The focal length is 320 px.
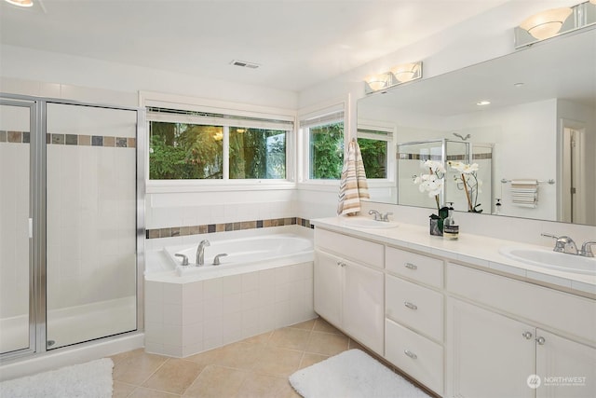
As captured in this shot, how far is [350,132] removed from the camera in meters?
3.10

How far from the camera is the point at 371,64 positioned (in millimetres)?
2857

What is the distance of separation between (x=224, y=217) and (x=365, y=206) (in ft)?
5.18

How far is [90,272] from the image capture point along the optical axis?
2.74 metres

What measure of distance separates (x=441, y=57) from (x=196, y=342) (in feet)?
8.96

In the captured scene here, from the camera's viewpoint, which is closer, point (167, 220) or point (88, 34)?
point (88, 34)

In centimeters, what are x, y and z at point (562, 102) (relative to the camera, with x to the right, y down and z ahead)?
(140, -51, 167)

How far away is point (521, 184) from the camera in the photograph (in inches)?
72.1

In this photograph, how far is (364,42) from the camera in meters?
2.47

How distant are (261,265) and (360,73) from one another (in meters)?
1.98

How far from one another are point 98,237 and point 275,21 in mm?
2234

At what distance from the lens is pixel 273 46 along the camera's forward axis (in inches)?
100

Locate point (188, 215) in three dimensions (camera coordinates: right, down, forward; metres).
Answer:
(-1.16, 0.18, 3.34)

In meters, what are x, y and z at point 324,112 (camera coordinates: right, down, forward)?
(0.29, -0.95, 3.46)

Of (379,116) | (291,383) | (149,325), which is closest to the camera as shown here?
(291,383)

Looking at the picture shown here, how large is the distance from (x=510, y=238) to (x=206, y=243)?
231cm

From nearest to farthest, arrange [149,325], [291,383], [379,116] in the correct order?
[291,383], [149,325], [379,116]

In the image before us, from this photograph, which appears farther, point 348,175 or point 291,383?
point 348,175

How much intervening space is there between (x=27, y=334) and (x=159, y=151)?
1861 mm

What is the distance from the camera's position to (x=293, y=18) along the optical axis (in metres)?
2.11

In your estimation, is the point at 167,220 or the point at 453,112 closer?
the point at 453,112

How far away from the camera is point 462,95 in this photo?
2.15 meters

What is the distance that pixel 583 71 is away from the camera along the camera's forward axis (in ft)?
5.24
